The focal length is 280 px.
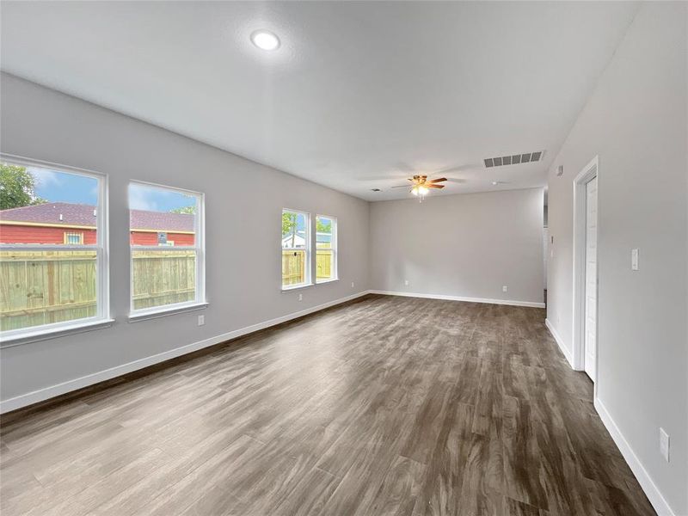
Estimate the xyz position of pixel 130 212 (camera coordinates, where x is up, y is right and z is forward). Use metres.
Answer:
(0.49, -2.30, 3.05)

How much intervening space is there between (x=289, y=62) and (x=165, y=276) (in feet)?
9.15

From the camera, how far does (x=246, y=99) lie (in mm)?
2617

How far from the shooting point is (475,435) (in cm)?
202

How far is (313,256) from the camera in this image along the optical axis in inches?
234

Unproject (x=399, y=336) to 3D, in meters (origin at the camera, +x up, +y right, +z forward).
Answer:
(-1.20, 0.85, 4.35)

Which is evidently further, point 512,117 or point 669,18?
point 512,117

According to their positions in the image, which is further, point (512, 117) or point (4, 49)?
point (512, 117)

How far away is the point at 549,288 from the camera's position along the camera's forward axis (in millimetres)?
4711

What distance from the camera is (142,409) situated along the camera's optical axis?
7.69 feet

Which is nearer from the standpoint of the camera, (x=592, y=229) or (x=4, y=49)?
(x=4, y=49)

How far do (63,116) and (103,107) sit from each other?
0.36 meters

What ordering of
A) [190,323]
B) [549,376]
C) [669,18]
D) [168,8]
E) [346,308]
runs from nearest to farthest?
1. [669,18]
2. [168,8]
3. [549,376]
4. [190,323]
5. [346,308]

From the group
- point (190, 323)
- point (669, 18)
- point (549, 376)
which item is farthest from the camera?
point (190, 323)

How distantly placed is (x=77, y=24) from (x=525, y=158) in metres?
5.07

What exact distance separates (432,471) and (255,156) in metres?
4.21

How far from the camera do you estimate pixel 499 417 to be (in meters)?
2.23

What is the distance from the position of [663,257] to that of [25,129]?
14.5 ft

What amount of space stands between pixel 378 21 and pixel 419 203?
6158 millimetres

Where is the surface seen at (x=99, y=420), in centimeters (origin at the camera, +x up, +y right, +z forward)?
(-126, -189, 220)

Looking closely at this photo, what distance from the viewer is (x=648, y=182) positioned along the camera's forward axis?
5.10 ft

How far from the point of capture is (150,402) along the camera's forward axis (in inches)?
96.3

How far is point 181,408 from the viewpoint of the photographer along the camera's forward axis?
2.37 metres
